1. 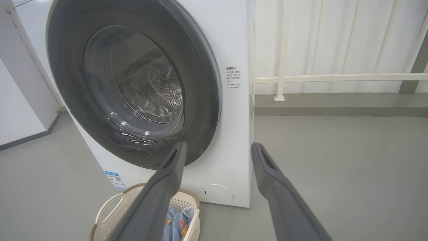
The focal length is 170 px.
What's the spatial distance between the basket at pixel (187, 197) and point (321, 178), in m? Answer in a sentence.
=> The vector from the basket at pixel (187, 197) to point (321, 178) has a length of 0.571 m.
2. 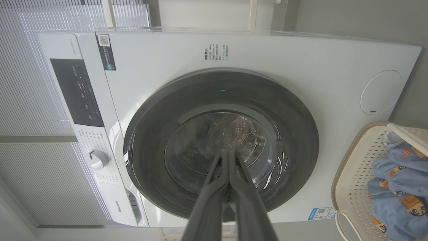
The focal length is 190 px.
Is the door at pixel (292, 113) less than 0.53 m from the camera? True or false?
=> true
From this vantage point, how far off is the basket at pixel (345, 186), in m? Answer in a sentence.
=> The distance from the camera to the basket at pixel (345, 186) is 0.501 m.
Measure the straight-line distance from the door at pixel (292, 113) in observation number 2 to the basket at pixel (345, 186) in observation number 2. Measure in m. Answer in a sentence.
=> distance from the door at pixel (292, 113) in observation number 2 to the basket at pixel (345, 186) in observation number 2 is roughly 0.308 m
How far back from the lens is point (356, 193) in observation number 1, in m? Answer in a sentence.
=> The estimated depth of point (356, 193) in observation number 1 from the camera is 0.606 m.
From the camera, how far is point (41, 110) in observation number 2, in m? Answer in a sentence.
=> Looking through the camera, point (41, 110) in observation number 2 is about 1.487 m away.
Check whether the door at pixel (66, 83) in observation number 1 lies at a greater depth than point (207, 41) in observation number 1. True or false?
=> true
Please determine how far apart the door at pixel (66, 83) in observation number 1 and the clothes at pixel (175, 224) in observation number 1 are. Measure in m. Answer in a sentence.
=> The vector from the door at pixel (66, 83) in observation number 1 to the clothes at pixel (175, 224) in observation number 1 has a length of 0.521 m.
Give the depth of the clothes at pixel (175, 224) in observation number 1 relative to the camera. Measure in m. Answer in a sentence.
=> The distance between the lens and the clothes at pixel (175, 224) in observation number 1 is 0.511 m.
